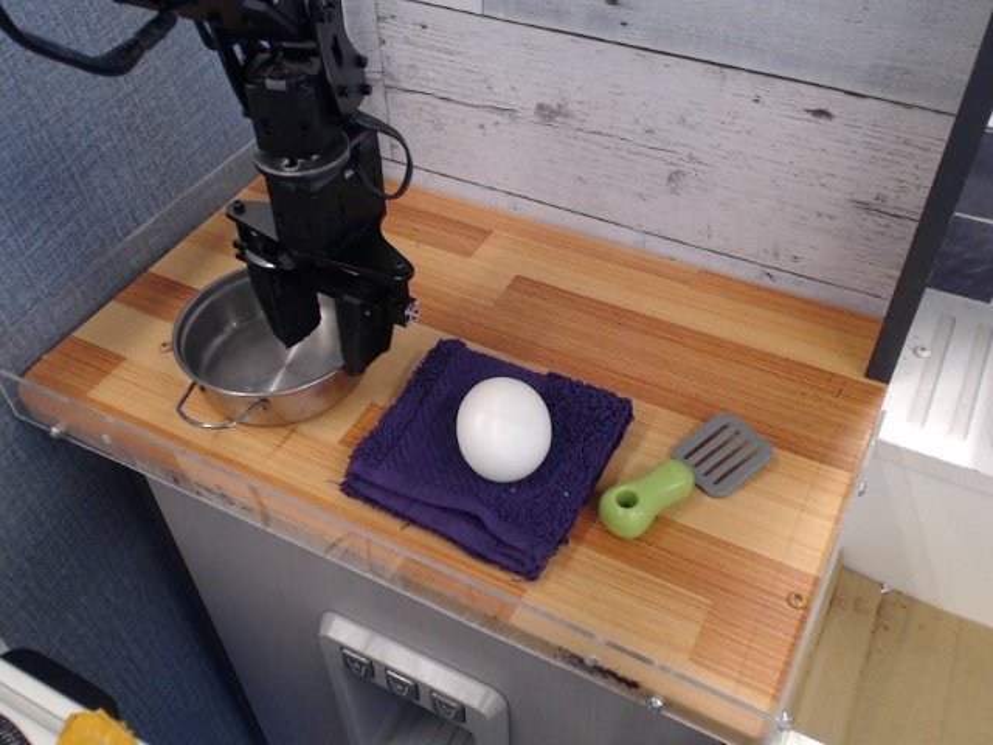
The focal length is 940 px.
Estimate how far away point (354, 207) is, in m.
0.413
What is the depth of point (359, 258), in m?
0.409
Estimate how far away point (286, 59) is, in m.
0.373
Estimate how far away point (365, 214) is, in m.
0.423
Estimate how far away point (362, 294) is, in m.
0.413
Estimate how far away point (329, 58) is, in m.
0.351
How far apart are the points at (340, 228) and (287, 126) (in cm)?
5.4
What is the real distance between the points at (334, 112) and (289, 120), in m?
0.019
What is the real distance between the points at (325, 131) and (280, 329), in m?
0.117
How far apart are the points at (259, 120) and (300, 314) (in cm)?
11.6
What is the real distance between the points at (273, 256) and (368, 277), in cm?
5.3
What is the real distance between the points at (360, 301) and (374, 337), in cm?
3.9
